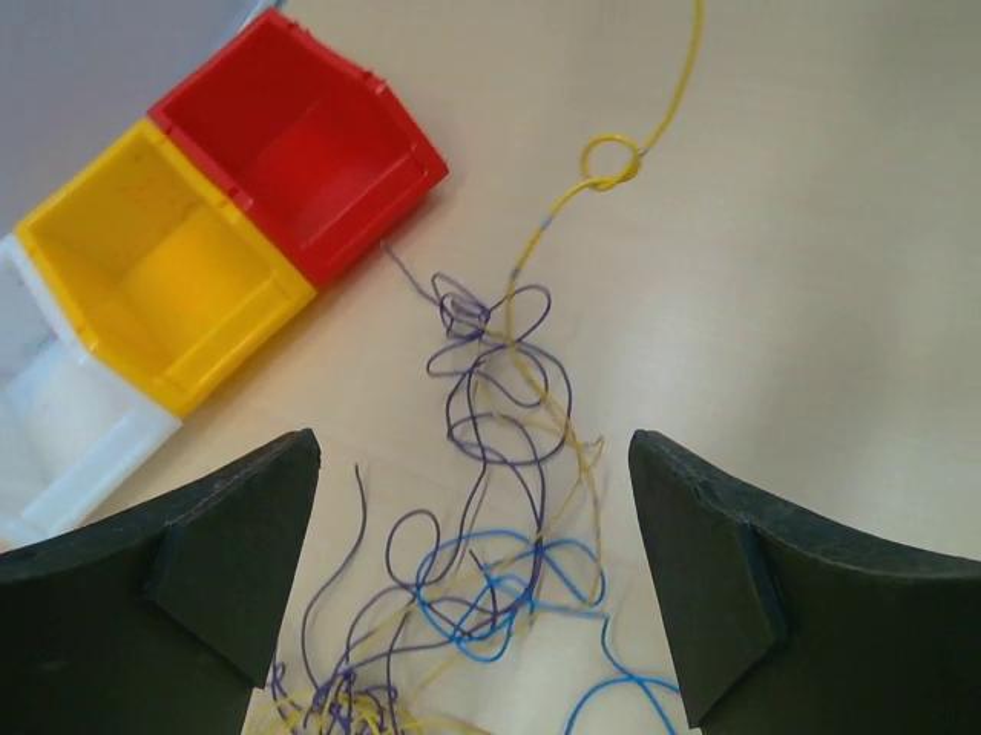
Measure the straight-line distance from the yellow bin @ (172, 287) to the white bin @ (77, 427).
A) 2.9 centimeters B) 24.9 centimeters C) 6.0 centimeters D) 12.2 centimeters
D)
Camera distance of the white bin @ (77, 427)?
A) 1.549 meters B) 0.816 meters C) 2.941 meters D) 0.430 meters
D)
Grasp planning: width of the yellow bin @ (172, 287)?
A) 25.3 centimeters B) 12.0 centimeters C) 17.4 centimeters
B)
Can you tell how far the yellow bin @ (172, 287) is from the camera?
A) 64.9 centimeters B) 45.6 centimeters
B)
